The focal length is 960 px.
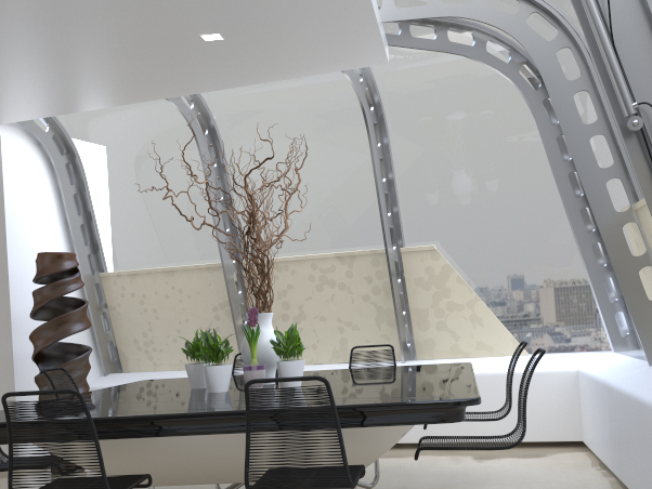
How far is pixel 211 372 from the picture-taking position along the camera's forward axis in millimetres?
5359

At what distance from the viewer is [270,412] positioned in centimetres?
378

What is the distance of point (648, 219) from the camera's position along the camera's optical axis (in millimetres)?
5699

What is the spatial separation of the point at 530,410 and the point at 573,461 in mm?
836

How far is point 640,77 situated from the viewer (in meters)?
4.47

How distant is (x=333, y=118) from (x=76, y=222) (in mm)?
2741

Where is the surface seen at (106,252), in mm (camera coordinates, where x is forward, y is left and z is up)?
(9441, 2135, -84)

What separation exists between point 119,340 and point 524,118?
177 inches

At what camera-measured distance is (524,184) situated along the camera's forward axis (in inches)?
311

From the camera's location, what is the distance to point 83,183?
30.6ft

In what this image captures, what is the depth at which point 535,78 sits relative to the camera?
755 cm

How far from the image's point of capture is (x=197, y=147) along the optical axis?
8.47 m

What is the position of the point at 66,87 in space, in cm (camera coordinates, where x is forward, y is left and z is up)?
(700, 185, 112)

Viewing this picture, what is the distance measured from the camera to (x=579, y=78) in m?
6.11

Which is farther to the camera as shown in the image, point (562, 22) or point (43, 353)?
point (43, 353)

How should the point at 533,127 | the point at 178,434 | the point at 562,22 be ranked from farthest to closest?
the point at 533,127 > the point at 562,22 > the point at 178,434

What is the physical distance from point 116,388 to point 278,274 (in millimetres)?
2706

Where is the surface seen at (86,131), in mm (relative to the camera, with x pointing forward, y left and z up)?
(9058, 2218, 1040)

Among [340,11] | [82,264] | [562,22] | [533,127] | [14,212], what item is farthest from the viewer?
[82,264]

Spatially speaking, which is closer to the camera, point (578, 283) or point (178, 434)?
point (178, 434)

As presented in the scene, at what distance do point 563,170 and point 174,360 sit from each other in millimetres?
4180

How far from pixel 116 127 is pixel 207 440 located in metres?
5.02
